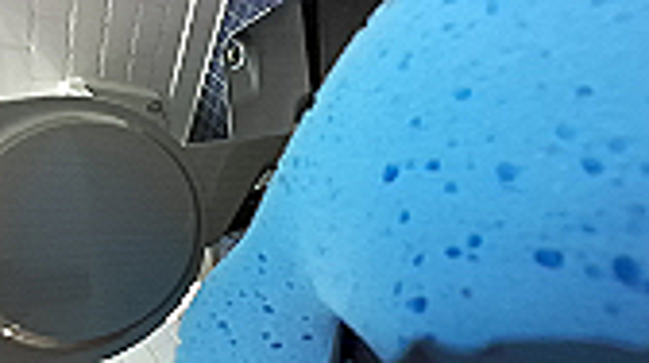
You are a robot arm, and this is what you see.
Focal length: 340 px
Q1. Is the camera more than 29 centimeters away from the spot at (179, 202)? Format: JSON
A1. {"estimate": false}

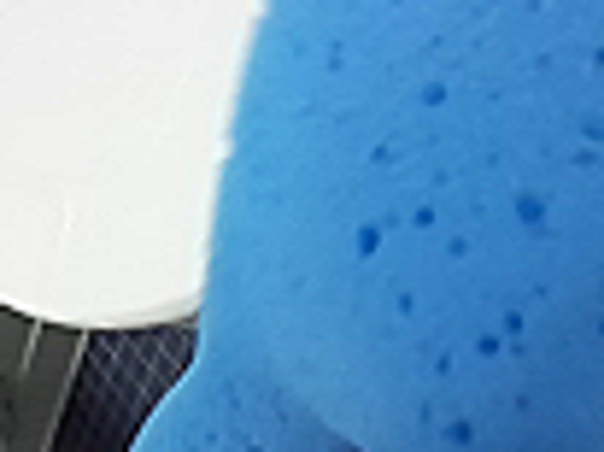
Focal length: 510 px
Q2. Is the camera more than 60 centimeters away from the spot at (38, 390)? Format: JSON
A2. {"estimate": true}

